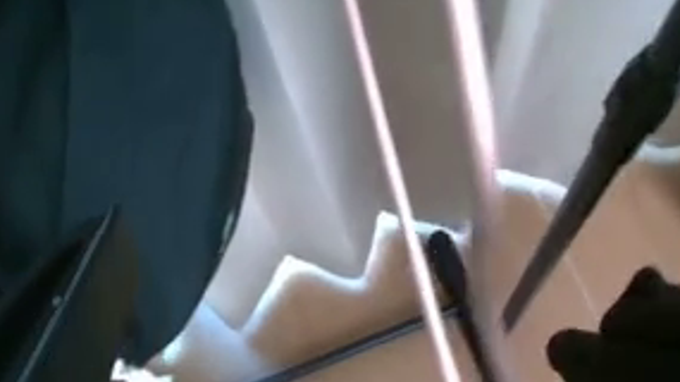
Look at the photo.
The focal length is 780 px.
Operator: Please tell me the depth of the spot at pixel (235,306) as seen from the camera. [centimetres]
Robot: Estimated at 109.1 centimetres.
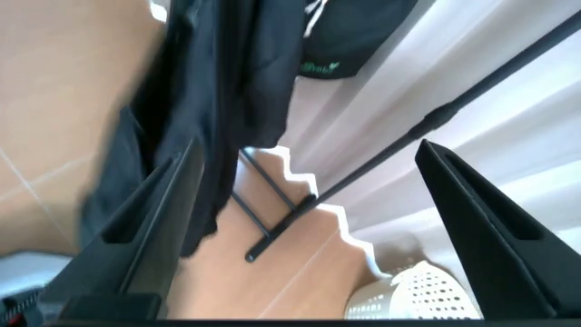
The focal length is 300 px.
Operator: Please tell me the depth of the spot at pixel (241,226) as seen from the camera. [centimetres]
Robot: Estimated at 114.1 centimetres.
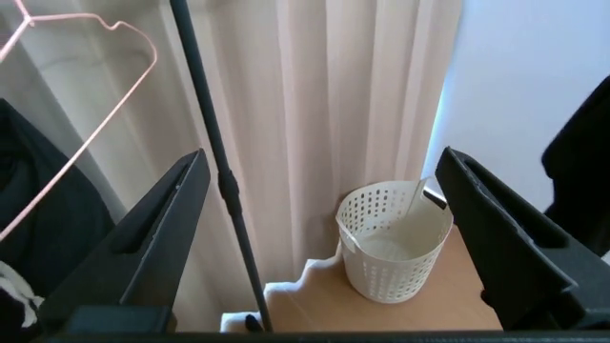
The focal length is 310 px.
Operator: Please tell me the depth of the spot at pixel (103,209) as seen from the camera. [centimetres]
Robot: Estimated at 60.5 centimetres.
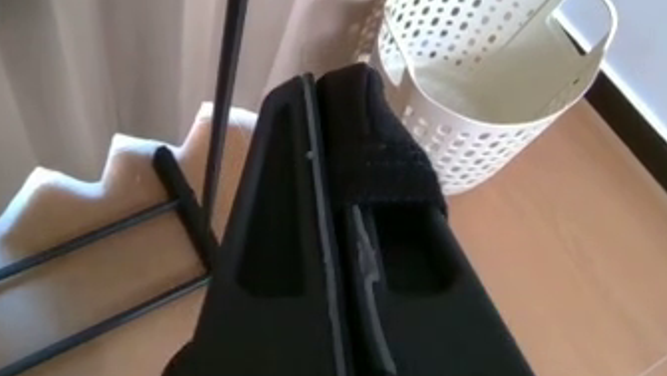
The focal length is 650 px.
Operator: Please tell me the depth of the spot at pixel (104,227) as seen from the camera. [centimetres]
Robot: Estimated at 119.1 centimetres.
